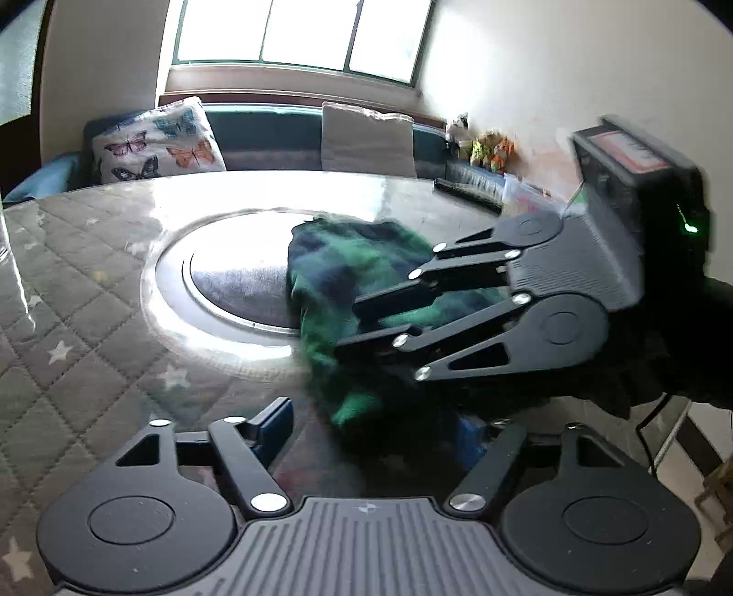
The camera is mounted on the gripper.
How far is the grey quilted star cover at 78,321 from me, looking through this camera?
0.202 m from the camera.
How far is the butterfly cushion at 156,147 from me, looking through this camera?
1.186 m from the camera.
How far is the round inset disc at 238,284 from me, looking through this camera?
0.290 m from the camera.
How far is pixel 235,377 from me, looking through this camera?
0.206 m from the camera.
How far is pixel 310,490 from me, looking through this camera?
0.157 m from the camera.
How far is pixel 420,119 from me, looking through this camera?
2.306 m from the camera.
